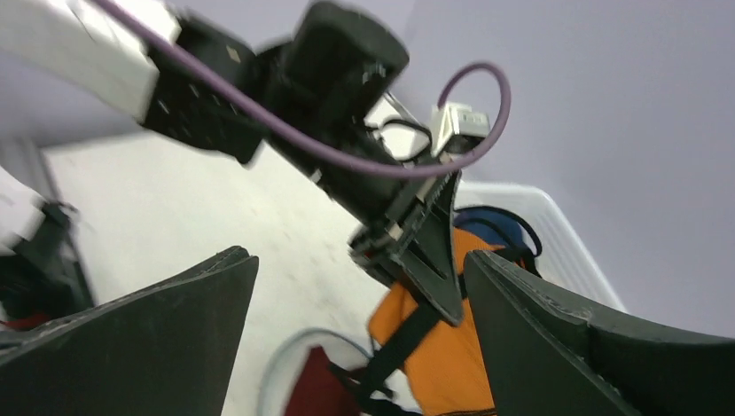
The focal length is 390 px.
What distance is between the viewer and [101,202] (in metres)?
0.569

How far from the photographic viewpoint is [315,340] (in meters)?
0.453

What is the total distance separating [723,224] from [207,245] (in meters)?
0.756

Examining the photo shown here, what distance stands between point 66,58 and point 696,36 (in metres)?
0.698

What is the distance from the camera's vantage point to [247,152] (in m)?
0.260

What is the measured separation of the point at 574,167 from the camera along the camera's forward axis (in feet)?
2.282

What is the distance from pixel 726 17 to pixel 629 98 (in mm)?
138

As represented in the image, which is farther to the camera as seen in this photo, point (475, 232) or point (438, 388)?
point (475, 232)

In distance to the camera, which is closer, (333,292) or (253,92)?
(253,92)

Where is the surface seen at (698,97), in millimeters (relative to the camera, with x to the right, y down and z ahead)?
(460, -154, 530)

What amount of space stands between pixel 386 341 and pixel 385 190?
10.4cm

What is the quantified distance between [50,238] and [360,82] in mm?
375

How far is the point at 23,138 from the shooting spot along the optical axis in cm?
59.6

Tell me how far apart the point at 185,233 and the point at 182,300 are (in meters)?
0.537

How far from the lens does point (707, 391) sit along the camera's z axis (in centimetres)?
4.9

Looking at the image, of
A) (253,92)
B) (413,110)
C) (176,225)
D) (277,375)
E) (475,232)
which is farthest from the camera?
(413,110)

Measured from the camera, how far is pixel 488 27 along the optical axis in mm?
747

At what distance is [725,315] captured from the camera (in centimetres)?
58.2

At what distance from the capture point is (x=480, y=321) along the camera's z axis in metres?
0.132

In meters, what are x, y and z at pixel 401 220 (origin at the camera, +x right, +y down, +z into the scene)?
(0.024, 0.009, 0.274)

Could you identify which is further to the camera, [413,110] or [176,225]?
[413,110]

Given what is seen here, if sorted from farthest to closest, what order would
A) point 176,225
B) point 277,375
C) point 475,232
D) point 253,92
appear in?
point 475,232, point 176,225, point 277,375, point 253,92

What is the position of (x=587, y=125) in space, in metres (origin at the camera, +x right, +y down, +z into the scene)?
(0.377, -0.142, 0.656)
